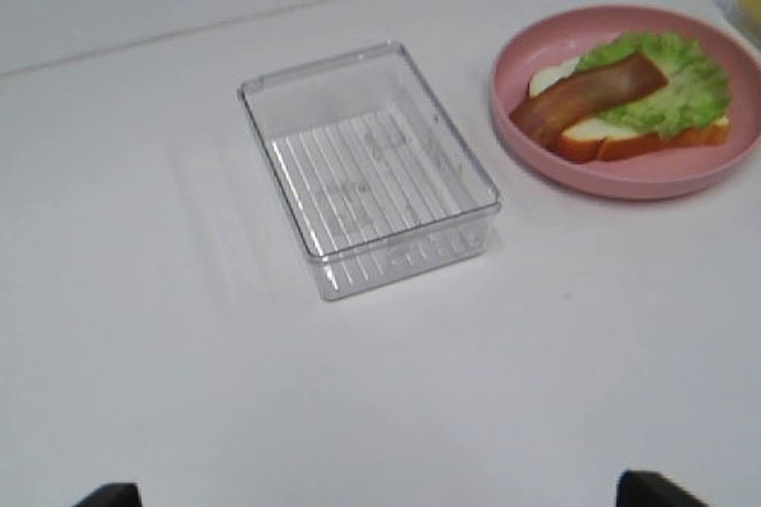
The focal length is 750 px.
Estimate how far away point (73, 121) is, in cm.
62.3
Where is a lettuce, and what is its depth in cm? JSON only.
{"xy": [693, 99], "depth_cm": 56.9}
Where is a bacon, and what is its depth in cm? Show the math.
Location: (582, 95)
Edge pixels: (522, 130), (651, 62)
Apparent size = √((651 − 522)² + (130 − 62)²) = 146 px
True size ≈ 11.5 cm
Distance from the camera = focal length × true size / apparent size = 750 × 11.5 / 146 = 59.1 cm
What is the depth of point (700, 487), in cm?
41.5
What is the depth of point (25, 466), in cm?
43.7
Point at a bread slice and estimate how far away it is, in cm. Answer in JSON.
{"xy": [592, 137], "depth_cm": 55.5}
